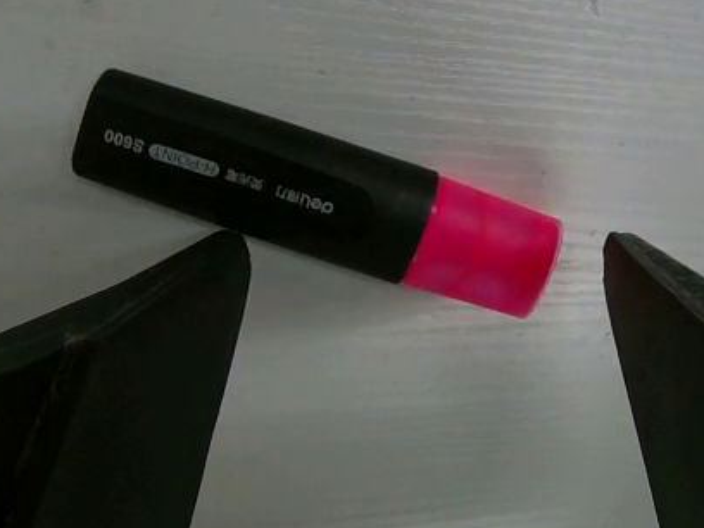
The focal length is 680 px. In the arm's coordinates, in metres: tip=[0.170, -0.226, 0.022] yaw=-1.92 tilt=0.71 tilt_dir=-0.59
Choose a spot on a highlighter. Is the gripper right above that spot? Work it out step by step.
Highlighter: at (316, 199)
Spot straight below the gripper: (423, 243)
Gap right in the picture ~ -0.022 m
Gap up in the picture ~ 0.012 m
Picture right, in the arm's axes = (cos(yaw), sin(yaw)) = (cos(-1.92), sin(-1.92)) = (-0.342, -0.940)
Picture up, in the arm's axes = (-sin(yaw), cos(yaw)) = (0.940, -0.342)
Move = gap right * picture right + gap up * picture up = -0.022 * (-0.342, -0.940) + 0.012 * (0.940, -0.342) = (0.019, 0.017) m
Target = tip + move = (0.170, -0.226) + (0.019, 0.017) = (0.189, -0.209) m
Length of the move = sqrt(0.019**2 + 0.017**2) = 0.025 m
Lined up (within 0.02 m)? 0.025 >= 0.02, so no
